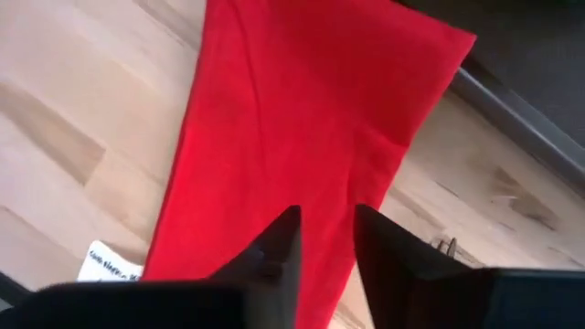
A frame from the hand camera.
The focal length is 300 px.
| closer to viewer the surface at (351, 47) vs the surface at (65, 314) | the surface at (65, 314) |
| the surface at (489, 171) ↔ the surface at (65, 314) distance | 19.6 centimetres |
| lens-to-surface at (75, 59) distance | 17.9 centimetres |
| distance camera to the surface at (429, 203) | 18.1 centimetres |
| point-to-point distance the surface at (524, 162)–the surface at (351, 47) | 11.9 centimetres |
